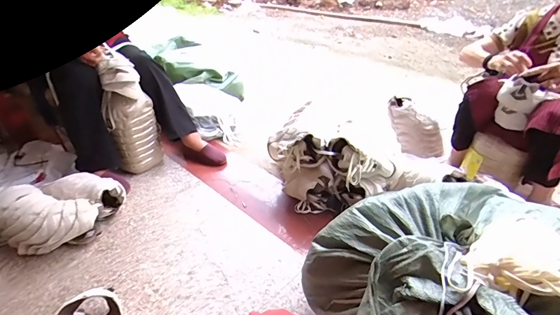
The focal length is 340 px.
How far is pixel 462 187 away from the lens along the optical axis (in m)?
0.825

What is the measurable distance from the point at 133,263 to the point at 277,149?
57.8 cm

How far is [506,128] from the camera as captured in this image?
47.32 inches

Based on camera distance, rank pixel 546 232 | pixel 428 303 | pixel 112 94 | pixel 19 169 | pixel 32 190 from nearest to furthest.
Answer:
pixel 428 303, pixel 546 232, pixel 32 190, pixel 112 94, pixel 19 169

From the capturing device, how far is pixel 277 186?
1.314 meters

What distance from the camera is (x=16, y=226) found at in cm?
98.5

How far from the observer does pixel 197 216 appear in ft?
3.850

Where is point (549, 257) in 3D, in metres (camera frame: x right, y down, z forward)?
(0.599, 0.221, 0.747)

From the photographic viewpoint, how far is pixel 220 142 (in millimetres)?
1601

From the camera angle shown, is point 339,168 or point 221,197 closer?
point 339,168

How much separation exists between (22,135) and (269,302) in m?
1.470

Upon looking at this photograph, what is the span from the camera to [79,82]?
3.917ft

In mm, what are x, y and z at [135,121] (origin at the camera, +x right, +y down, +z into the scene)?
(-553, -139, 1282)

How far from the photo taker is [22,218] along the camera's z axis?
38.62 inches

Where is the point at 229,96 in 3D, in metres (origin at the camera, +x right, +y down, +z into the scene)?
(-0.271, -0.332, 1.819)

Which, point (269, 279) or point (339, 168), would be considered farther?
point (339, 168)

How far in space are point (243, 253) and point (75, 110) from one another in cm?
82.0

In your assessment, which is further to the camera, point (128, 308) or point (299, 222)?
point (299, 222)

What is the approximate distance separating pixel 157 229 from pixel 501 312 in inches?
37.77

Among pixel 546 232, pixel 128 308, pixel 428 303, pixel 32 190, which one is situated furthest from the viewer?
pixel 32 190

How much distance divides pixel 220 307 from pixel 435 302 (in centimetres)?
54.4

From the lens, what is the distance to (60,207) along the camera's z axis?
1.009m

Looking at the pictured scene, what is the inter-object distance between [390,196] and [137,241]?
796 mm
